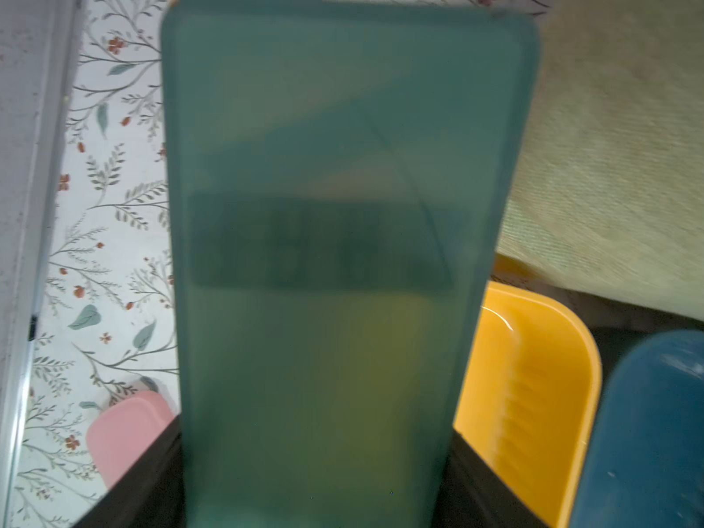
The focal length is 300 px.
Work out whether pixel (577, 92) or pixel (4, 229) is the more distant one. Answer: Of pixel (577, 92) and pixel (4, 229), the more remote from the camera is pixel (4, 229).
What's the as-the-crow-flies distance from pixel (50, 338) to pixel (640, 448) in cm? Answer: Pixel (50, 338) and pixel (640, 448) sit about 52.1 cm from each other.
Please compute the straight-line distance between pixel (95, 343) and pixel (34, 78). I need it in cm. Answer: Pixel (95, 343) and pixel (34, 78) sit about 28.0 cm from each other.
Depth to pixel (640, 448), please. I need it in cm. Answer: From the look of it, pixel (640, 448) is 26.7 cm from the camera.
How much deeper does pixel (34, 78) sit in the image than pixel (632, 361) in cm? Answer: In this image, pixel (34, 78) is behind pixel (632, 361) by roughly 6.5 cm.
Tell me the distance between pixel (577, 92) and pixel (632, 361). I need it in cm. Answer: Pixel (632, 361) lies at a distance from pixel (577, 92) of about 16.9 cm.
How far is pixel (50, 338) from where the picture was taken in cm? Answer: Seen from the camera, pixel (50, 338) lies at a depth of 24.9 cm.
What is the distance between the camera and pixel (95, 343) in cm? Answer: From the lens, pixel (95, 343) is about 25.2 cm away.
